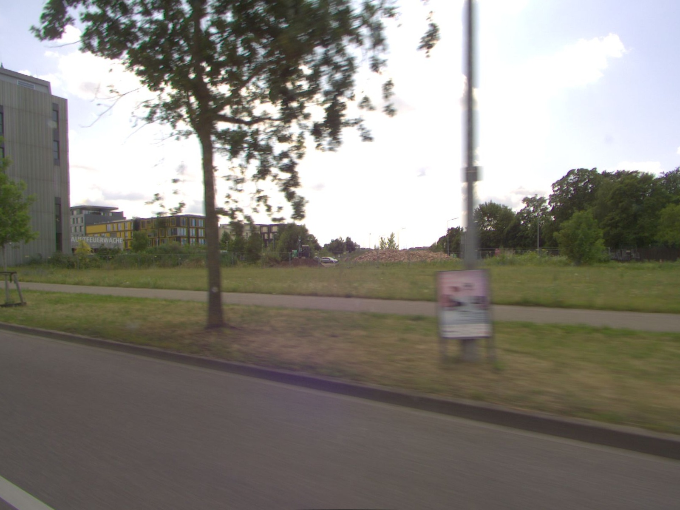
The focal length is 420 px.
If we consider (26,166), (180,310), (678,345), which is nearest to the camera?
(678,345)

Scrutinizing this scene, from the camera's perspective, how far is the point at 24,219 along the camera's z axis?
14009 mm

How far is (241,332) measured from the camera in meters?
7.97

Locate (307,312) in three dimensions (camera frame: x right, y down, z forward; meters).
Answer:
(-0.83, 1.42, 10.67)

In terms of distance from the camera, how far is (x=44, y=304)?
535 inches

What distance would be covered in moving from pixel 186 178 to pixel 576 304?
1045cm

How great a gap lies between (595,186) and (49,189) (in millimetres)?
85291

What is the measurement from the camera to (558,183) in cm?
7067

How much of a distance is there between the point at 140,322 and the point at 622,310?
37.6 feet

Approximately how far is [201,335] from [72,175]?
214 feet

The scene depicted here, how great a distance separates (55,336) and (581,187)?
76.8 meters

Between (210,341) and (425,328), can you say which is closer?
(210,341)

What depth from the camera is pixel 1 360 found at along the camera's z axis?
6515 millimetres

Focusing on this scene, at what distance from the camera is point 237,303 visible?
12827 mm

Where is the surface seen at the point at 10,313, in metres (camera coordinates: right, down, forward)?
(-9.05, 1.54, 11.50)

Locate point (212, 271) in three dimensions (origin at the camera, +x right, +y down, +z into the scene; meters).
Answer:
(-2.50, 0.31, 8.23)

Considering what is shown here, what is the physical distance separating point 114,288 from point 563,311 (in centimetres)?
1903

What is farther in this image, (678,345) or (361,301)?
(361,301)

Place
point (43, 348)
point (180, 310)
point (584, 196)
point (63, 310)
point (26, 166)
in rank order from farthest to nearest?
point (584, 196)
point (26, 166)
point (63, 310)
point (180, 310)
point (43, 348)

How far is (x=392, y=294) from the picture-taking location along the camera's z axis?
13638mm

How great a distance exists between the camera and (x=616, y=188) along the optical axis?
59104 millimetres

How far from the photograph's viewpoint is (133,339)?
297 inches

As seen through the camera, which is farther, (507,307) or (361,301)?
(361,301)
